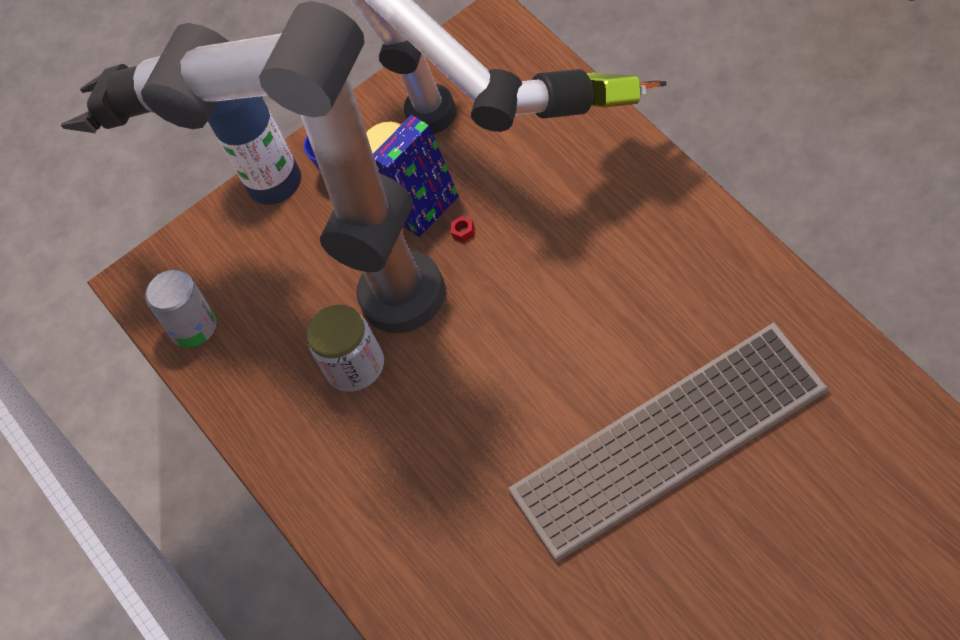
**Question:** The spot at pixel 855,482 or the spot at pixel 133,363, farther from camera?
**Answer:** the spot at pixel 133,363

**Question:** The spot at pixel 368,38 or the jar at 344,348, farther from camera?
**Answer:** the spot at pixel 368,38

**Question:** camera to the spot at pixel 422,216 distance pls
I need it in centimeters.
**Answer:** approximately 312 cm

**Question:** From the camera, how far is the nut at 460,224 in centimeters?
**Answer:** approximately 312 cm

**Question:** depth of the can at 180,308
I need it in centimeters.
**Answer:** approximately 304 cm

